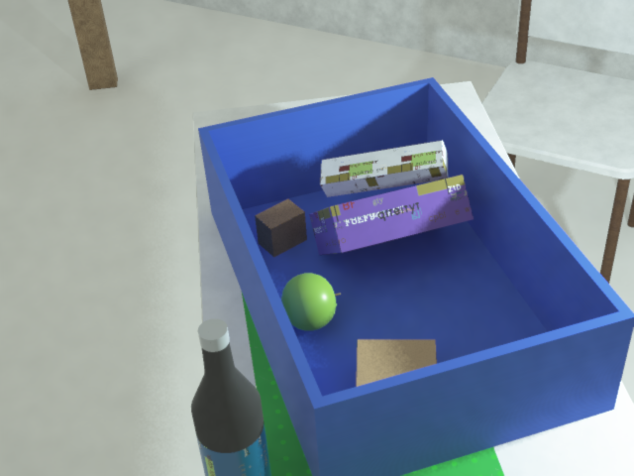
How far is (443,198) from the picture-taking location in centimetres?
134.6

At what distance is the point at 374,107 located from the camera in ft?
4.996

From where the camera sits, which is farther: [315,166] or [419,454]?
[315,166]

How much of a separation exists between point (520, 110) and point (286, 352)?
1.471m

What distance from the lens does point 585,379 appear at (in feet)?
3.746

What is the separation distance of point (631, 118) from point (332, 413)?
62.90 inches

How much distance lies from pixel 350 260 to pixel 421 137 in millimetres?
281

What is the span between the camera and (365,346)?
1.240 m

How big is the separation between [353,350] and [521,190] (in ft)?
1.063

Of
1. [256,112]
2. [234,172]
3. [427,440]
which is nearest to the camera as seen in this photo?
[427,440]

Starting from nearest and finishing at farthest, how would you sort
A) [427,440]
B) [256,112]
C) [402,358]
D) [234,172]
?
[427,440] < [402,358] < [234,172] < [256,112]

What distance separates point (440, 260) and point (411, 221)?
0.433ft

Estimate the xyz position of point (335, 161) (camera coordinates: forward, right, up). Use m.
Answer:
(1.441, 0.028, 0.119)

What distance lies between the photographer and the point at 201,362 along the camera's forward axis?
2.399m

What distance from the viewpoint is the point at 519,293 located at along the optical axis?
4.508 feet

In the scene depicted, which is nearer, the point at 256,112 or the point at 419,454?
the point at 419,454

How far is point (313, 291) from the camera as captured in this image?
4.229 feet

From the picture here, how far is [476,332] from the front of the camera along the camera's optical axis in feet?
4.323

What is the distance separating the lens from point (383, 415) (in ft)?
3.474

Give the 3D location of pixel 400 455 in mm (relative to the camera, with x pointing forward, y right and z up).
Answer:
(1118, 101, -262)

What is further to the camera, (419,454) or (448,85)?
(448,85)

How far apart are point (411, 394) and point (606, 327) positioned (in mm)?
247

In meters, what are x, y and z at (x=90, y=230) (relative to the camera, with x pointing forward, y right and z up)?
(2.843, -0.694, 0.023)
